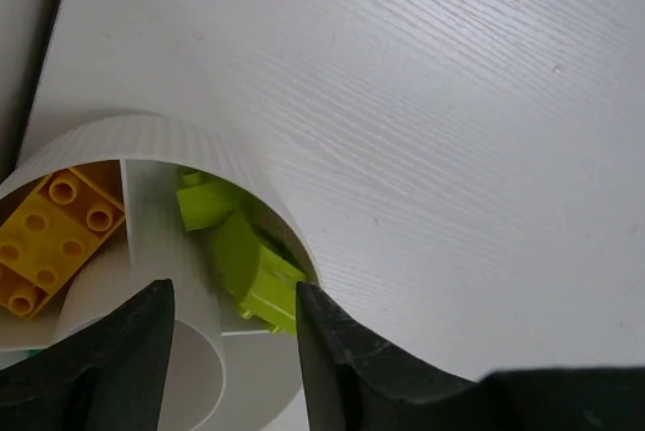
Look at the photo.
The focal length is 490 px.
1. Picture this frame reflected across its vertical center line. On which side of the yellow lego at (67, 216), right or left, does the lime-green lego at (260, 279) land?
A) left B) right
A
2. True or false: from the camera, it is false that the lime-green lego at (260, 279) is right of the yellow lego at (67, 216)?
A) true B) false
B
